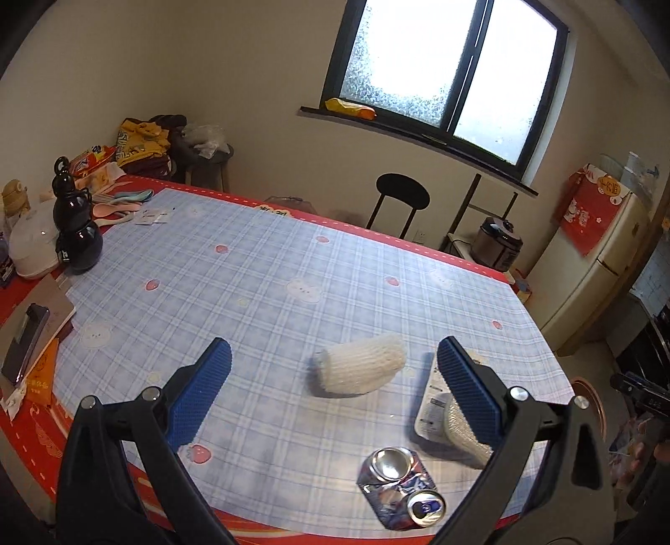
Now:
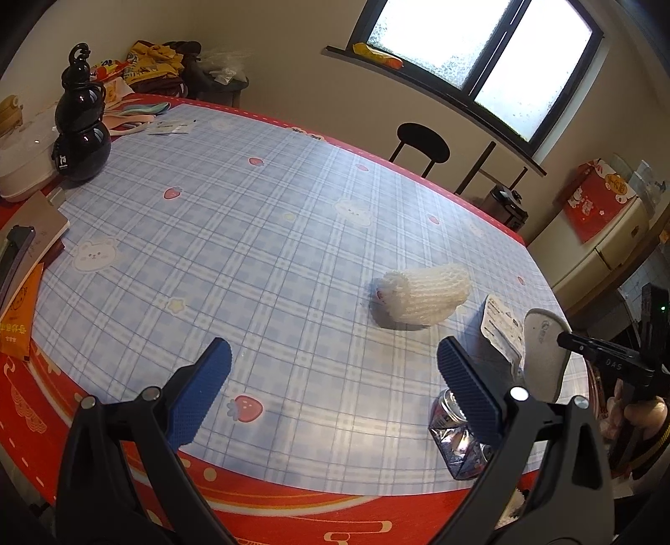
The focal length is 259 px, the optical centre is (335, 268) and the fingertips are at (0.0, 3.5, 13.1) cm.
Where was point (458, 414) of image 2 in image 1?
[384, 473]
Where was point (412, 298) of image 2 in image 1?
[334, 374]
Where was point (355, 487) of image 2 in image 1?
[281, 523]
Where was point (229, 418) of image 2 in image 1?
[187, 459]
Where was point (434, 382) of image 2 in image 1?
[367, 443]
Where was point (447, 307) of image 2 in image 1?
[380, 376]
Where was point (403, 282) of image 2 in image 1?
[326, 360]
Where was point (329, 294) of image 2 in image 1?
[270, 369]
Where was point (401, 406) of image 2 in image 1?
[329, 462]
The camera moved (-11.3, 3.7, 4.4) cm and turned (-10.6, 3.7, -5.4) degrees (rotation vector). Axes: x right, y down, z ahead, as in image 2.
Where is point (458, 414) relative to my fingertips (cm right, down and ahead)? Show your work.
Same point in image 1: (384, 473)
Lens distortion: too large to triangulate
Depth ≈ 22.1 cm
Right of the camera ≈ 13.2 cm
Down from the camera ≈ 15.6 cm
Offset = (right, down, depth) - fingertips = (13.2, 15.6, 22.1) - (0.0, 3.5, 13.1) = (13.2, 12.1, 9.0) cm
Would the fingertips close on that exact spot? no
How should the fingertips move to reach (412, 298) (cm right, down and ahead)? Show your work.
Same point in image 1: (334, 374)
Lens distortion: small
Without the rotation = (334, 374) rotated by (10.6, -3.7, 5.4) degrees = (310, 320)
Shift in x = 310 - 412 = -102 px
Pixels from centre = 310 - 335 = -25 px
Depth = (focal length · move right - pixels from centre · move ahead) / shift = (259 · (-11.3) - (-25) · 4.4) / (-102) = (-2926.7 - (-110)) / (-102) = -2816.7 / (-102) = 27.6 cm
Right of the camera ≈ 8.6 cm
Down from the camera ≈ 3.3 cm
Offset = (right, down, depth) - fingertips = (8.6, 3.3, 27.6) - (0.0, 3.5, 13.1) = (8.6, -0.2, 14.5) cm
Would the fingertips close on that exact spot? no
